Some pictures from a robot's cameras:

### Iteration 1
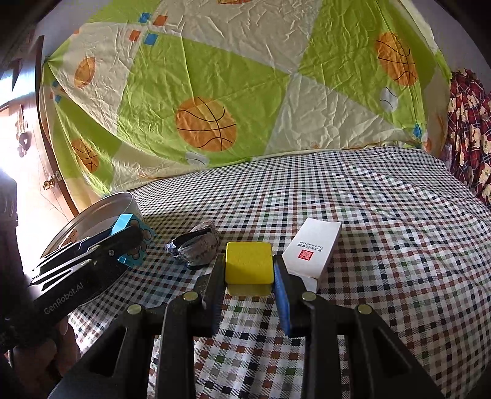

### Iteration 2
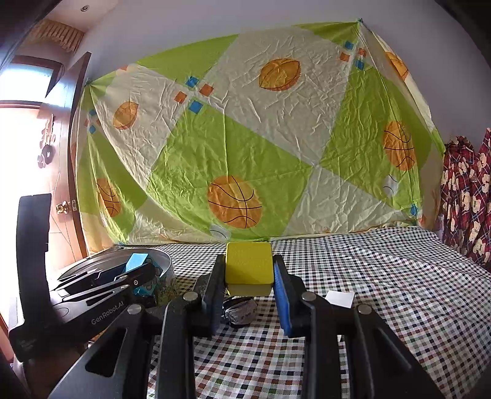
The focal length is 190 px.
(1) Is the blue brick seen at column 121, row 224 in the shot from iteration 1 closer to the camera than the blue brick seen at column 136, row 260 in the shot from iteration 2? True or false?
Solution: true
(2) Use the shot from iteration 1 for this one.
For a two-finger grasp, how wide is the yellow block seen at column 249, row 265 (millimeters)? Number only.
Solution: 28
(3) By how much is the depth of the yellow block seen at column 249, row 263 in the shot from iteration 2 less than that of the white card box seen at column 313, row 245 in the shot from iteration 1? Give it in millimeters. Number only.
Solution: 55
